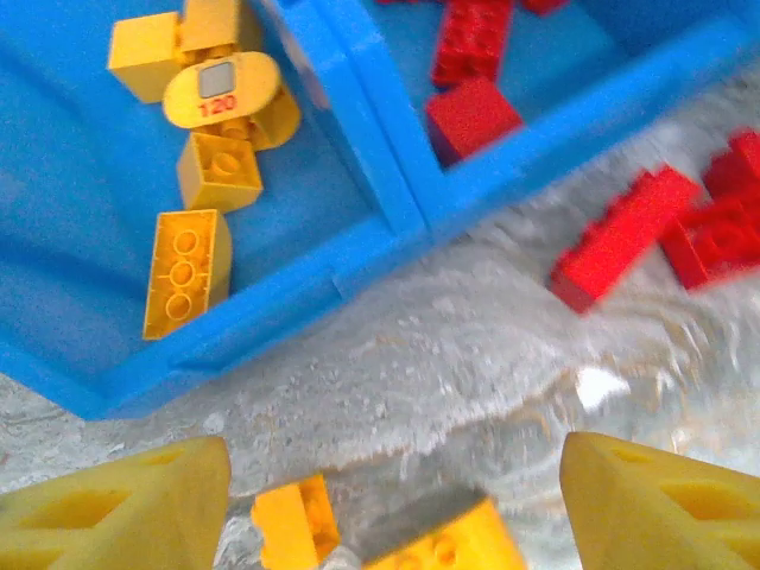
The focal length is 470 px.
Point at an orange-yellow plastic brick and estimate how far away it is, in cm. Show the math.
Location: (194, 242)
Opposite edges: (151, 270), (228, 280)
Span in pixels = √((228 − 151)² + (280 − 270)²) = 78 px
Physical span ≈ 3.6 cm
Depth = focal length × physical span ÷ span in pixels = 470 × 3.6 ÷ 78 = 21.7 cm
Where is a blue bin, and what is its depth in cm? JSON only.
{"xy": [77, 216], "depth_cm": 22.4}
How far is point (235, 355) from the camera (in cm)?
20.1
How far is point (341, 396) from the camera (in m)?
0.22
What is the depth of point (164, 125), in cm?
27.6
